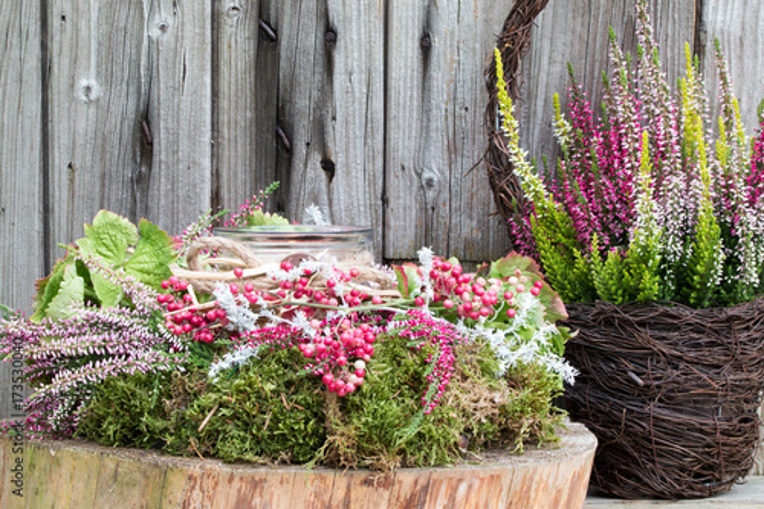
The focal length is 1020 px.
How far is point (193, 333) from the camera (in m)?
0.60
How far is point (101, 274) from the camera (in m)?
0.63
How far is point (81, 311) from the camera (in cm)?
60.7
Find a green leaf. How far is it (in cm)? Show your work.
Pixel: (152, 256)
Edges: (150, 285), (153, 225)
Size in pixels = sqrt((153 - 150)^2 + (285 - 225)^2) = 60 px
True size: about 3.8 cm
Depth = focal length * true size / size in pixels = 1020 * 3.8 / 60 = 64.6 cm
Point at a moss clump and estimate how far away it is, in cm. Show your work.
Pixel: (323, 418)
Edges: (84, 418), (552, 408)
Size in pixels = sqrt((552 - 84)^2 + (418 - 408)^2) = 468 px
True size: about 26.4 cm
Depth = focal length * true size / size in pixels = 1020 * 26.4 / 468 = 57.5 cm
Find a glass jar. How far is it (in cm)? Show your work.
Pixel: (303, 242)
Edges: (214, 234), (372, 245)
Size in pixels = sqrt((372 - 214)^2 + (245 - 234)^2) = 158 px
True size: about 10.3 cm
Depth = focal length * true size / size in pixels = 1020 * 10.3 / 158 = 66.5 cm
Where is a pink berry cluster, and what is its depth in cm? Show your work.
Pixel: (330, 347)
Edges: (245, 337), (373, 352)
Size in pixels = sqrt((373 - 245)^2 + (352 - 337)^2) = 129 px
True size: about 7.3 cm
Depth = focal length * true size / size in pixels = 1020 * 7.3 / 129 = 57.7 cm
